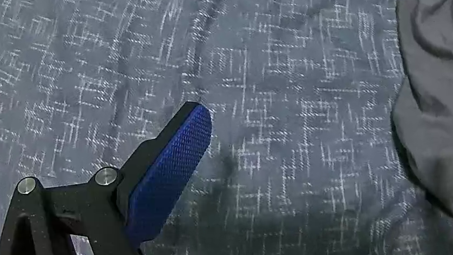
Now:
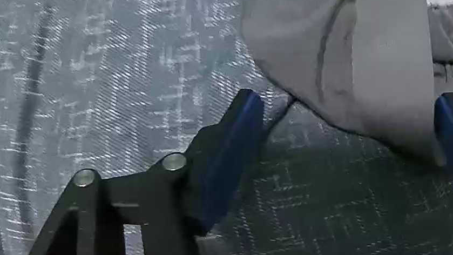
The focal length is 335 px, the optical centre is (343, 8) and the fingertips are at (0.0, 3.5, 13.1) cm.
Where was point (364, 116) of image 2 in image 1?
out of view
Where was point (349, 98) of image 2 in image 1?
out of view
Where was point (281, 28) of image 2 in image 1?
[435, 151]
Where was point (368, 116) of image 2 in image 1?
out of view
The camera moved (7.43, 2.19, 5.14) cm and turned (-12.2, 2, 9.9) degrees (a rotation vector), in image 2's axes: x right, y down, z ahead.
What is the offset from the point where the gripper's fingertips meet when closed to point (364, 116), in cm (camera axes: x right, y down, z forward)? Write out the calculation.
In image 1: out of view, so can't triangulate
Depth by eye ≈ 12.0 cm
Right of the camera = (x − centre x) × depth / focal length = (364 − 343) × 12.0 / 335 = 0.8 cm
Down from the camera = (y − centre y) × depth / focal length = (116 − 8) × 12.0 / 335 = 3.9 cm
From the fingertips = (right, down, depth) − fingertips = (0.8, 3.9, 12.0) − (0.0, 3.5, 13.1) = (0.8, 0.4, -1.1) cm
Would the fingertips close on that exact spot? yes
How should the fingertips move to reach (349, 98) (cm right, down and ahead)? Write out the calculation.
In image 1: out of view, so can't triangulate
Depth by eye ≈ 12.5 cm
Right of the camera = (x − centre x) × depth / focal length = (349 − 343) × 12.5 / 335 = 0.2 cm
Down from the camera = (y − centre y) × depth / focal length = (98 − 8) × 12.5 / 335 = 3.4 cm
From the fingertips = (right, down, depth) − fingertips = (0.2, 3.4, 12.5) − (0.0, 3.5, 13.1) = (0.2, -0.1, -0.6) cm
Would the fingertips close on that exact spot? yes
